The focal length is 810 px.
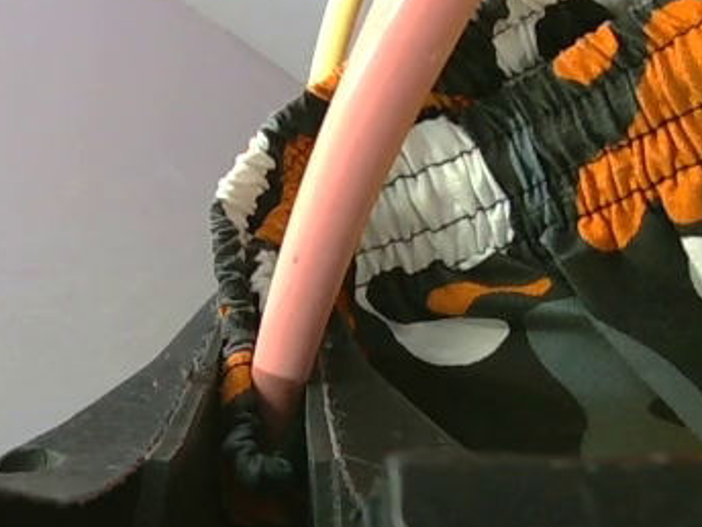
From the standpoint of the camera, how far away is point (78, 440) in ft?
0.26

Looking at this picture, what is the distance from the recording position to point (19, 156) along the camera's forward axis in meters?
0.72

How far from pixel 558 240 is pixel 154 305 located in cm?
73.8

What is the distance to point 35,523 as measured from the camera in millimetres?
45

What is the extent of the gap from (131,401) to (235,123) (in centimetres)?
78.7

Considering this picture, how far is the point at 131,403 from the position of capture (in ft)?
0.30

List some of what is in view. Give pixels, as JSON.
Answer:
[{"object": "pink hanger", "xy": [447, 31]}]

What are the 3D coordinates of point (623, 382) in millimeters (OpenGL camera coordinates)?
(45, -19, -136)

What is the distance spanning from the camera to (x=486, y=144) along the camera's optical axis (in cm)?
12.7

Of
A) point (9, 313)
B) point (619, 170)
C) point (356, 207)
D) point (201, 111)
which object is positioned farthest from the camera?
point (201, 111)

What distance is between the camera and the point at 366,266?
14.0cm

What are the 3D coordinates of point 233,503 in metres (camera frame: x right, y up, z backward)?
(-0.015, -0.031, -0.105)

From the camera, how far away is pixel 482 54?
124mm

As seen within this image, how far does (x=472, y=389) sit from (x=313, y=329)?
0.05m

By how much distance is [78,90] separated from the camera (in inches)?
29.39

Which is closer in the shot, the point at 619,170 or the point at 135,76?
the point at 619,170

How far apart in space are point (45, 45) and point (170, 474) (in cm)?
73.8

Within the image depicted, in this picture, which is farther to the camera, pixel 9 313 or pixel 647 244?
pixel 9 313
